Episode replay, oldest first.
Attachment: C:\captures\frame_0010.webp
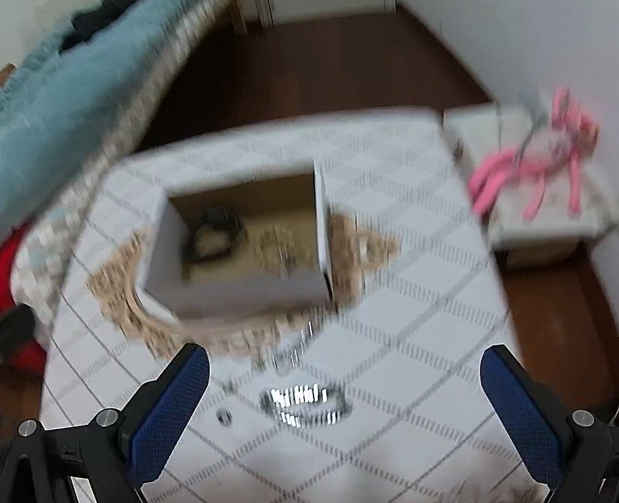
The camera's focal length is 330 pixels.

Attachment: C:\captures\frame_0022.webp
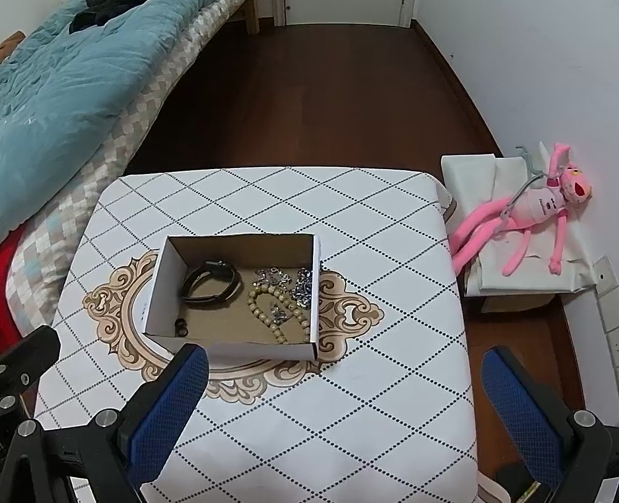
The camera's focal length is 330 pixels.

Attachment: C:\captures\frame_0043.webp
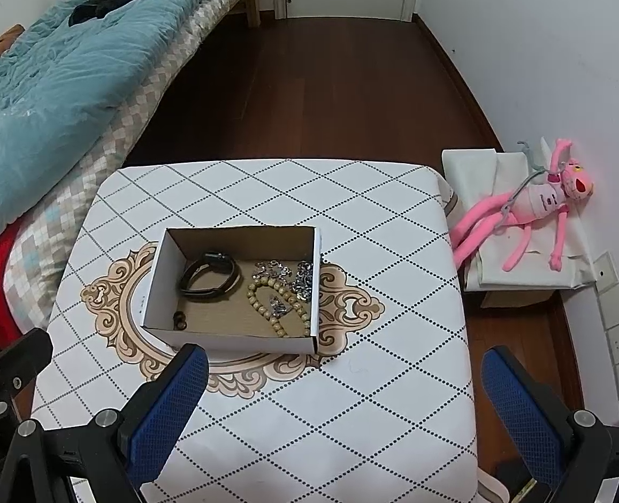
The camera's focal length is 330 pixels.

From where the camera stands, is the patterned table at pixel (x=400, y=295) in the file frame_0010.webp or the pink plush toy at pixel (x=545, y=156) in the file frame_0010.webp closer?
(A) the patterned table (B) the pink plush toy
A
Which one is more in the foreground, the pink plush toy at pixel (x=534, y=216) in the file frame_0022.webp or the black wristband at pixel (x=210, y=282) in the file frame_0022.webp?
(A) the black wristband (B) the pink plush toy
A
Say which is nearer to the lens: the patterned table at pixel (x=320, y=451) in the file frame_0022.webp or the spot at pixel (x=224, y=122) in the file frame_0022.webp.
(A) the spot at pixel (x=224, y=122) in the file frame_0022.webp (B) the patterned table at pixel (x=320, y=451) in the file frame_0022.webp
B
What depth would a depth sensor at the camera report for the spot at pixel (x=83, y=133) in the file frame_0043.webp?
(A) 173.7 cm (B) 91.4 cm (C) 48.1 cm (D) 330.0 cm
C
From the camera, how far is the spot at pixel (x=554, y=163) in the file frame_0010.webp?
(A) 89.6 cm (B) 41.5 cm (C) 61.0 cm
C
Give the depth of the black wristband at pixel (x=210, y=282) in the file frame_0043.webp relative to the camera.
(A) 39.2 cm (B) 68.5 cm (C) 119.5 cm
A
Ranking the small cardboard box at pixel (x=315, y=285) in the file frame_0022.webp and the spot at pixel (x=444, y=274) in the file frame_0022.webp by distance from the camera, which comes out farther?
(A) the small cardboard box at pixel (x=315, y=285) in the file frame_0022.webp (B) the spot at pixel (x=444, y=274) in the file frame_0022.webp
B
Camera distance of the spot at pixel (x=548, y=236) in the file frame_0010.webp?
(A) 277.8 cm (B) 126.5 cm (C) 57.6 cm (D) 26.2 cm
C
